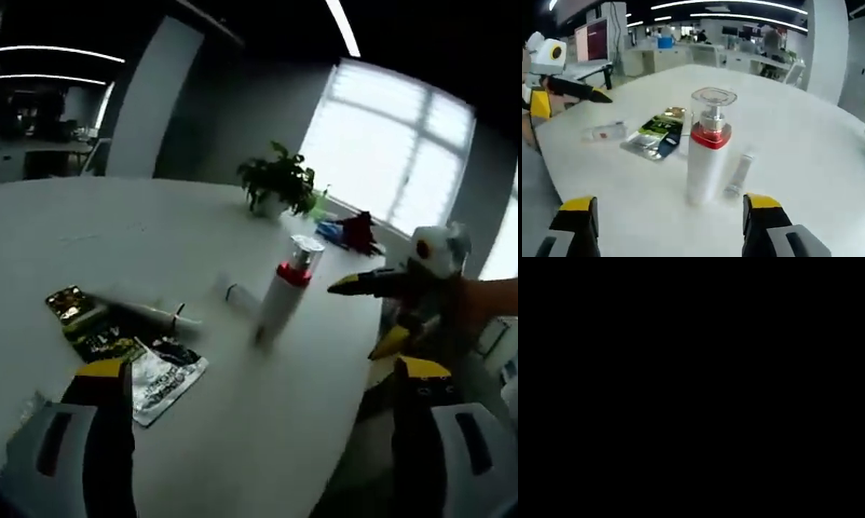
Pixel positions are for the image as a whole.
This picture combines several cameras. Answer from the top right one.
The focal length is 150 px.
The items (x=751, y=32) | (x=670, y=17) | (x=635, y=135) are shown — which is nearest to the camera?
(x=635, y=135)

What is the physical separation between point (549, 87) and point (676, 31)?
19.173 feet

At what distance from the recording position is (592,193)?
8.16 inches

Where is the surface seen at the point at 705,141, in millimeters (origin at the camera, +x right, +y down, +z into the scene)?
(12, 13, 150)

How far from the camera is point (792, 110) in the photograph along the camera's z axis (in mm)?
540

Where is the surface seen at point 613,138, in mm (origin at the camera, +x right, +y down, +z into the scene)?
(-197, 24, 341)

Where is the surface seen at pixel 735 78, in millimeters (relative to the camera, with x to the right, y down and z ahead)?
(265, -301, 873)

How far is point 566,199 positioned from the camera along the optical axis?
18.1 centimetres

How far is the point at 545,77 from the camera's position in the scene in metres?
0.161

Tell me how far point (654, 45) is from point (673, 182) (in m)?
3.503

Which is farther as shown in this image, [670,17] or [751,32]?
[670,17]

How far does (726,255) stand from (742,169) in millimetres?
143

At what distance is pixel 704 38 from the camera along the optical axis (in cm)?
502.6

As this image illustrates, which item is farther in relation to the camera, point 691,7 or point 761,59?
point 691,7

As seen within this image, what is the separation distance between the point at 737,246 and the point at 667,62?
10.107 ft

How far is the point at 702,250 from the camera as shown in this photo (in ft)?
0.505

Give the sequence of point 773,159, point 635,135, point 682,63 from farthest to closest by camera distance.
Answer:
point 682,63, point 635,135, point 773,159

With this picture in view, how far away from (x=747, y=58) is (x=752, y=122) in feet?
6.974

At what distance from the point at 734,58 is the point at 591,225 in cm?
252.4

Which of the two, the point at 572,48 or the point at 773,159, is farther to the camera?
the point at 572,48

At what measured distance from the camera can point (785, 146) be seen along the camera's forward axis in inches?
13.61

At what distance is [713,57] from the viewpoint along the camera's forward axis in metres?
1.877

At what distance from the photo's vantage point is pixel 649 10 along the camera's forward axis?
4184mm
